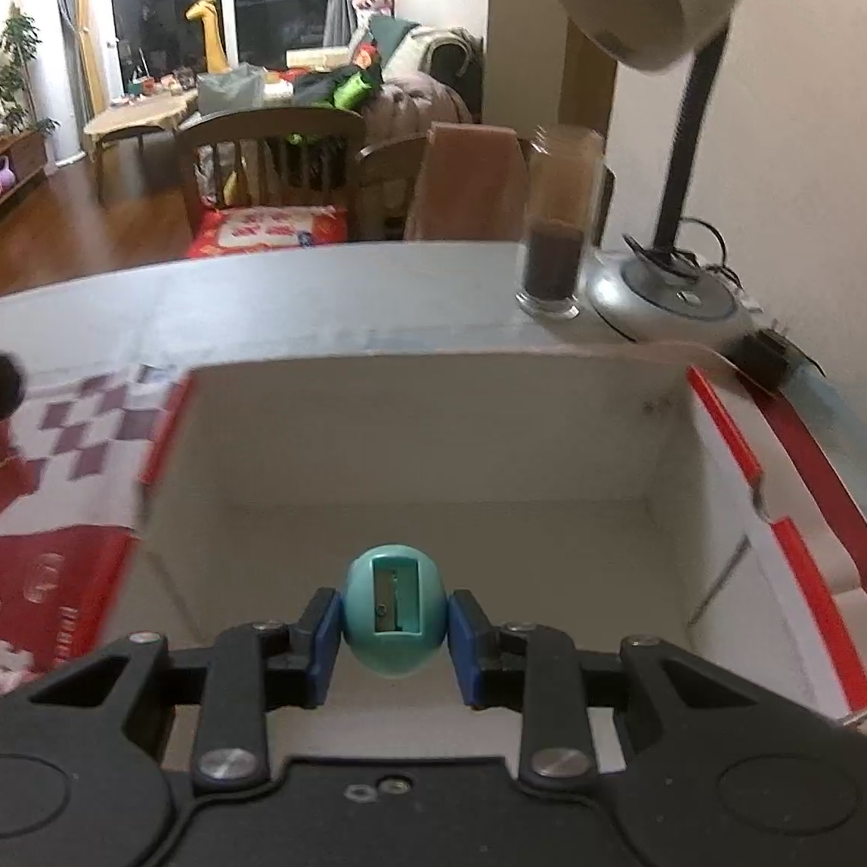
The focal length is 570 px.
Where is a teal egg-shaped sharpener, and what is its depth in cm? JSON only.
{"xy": [393, 617], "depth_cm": 13.6}
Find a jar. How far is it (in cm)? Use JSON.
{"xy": [565, 154], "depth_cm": 39.2}
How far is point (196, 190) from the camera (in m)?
1.168
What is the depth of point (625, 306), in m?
0.483
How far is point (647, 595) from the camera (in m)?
0.295
